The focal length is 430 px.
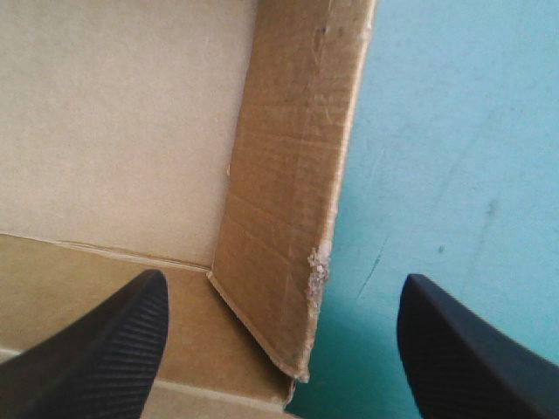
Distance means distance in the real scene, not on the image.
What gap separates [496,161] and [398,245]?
7.7cm

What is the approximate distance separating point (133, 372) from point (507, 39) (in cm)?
26.6

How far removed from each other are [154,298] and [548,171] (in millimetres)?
246

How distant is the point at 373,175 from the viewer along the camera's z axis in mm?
264

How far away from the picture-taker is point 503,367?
0.075m

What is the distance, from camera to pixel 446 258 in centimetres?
26.2

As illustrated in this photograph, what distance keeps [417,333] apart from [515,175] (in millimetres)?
191

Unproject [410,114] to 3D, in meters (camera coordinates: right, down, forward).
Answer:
(0.080, -0.045, 0.263)

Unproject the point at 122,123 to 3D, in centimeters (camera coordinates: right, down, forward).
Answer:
(-9.2, -3.8, 25.5)

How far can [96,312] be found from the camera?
94 millimetres

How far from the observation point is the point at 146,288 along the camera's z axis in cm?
10.5

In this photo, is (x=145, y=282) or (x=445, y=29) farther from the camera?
(x=445, y=29)

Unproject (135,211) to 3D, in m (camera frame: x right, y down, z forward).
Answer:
(-0.084, 0.013, 0.256)

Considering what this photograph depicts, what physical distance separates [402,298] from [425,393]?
0.079 ft

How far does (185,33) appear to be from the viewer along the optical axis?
0.252 m

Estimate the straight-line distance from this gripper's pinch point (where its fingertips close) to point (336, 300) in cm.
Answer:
15.1

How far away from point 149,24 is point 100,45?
32mm

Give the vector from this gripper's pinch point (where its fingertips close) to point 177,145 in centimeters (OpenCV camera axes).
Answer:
(-6.1, -5.8, 13.2)

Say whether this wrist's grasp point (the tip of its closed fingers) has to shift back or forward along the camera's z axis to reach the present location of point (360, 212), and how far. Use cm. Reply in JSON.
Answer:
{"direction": "forward", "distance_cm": 14.2}

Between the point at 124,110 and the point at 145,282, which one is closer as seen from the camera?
the point at 145,282

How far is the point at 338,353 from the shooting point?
10.39 inches

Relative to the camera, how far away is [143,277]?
0.113m

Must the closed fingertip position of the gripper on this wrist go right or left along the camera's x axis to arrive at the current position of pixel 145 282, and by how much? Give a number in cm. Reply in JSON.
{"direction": "left", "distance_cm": 3.4}

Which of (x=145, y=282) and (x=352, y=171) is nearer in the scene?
(x=145, y=282)

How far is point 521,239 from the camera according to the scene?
0.259 meters
